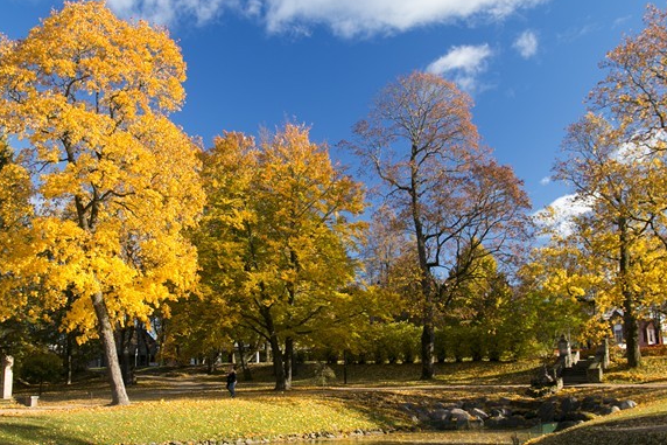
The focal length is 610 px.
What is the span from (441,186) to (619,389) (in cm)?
1432

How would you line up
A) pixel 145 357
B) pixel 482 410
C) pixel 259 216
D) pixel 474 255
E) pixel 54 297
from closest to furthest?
pixel 54 297
pixel 482 410
pixel 259 216
pixel 474 255
pixel 145 357

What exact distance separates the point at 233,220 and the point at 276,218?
249cm

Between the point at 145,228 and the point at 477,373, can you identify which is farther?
the point at 477,373

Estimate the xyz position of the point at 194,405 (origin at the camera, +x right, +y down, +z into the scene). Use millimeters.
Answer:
(-5137, 6751, 22079)

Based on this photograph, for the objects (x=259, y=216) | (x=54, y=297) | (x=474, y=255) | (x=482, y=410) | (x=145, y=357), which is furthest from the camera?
(x=145, y=357)

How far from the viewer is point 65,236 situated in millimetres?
18608

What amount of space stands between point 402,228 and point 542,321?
10.8 m

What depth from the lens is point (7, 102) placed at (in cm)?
1984

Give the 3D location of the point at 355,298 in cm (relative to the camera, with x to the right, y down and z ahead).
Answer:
(99, 352, 2816)

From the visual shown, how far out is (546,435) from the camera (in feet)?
57.7

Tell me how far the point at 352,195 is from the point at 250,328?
28.3ft

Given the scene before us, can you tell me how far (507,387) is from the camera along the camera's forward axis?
96.4 ft

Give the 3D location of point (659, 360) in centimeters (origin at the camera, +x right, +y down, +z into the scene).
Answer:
(1755, 743, 3317)

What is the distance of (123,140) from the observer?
19.9 metres

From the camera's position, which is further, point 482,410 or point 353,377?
point 353,377

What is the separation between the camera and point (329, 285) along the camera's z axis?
28.5 metres

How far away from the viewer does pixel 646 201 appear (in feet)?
83.2

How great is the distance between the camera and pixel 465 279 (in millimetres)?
35564

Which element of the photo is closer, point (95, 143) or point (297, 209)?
point (95, 143)

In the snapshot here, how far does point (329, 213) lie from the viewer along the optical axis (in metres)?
29.1

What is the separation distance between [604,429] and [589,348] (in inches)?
1441

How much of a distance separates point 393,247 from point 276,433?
131ft
